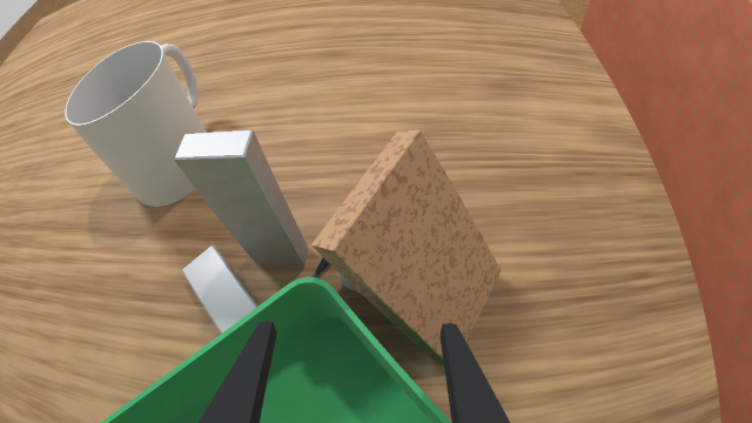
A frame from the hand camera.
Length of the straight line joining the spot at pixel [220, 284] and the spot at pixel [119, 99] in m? 0.19
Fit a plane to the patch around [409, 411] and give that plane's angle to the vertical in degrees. 90
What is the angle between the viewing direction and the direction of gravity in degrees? 30
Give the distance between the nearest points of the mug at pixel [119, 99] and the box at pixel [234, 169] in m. 0.08
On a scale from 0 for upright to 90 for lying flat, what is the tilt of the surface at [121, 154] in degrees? 0
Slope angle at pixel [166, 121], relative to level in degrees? 90
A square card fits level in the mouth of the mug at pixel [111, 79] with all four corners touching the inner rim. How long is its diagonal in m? 0.09
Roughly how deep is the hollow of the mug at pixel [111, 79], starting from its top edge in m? 0.10
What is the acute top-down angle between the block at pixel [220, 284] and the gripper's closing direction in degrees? 47
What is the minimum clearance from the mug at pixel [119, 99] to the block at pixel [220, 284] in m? 0.07
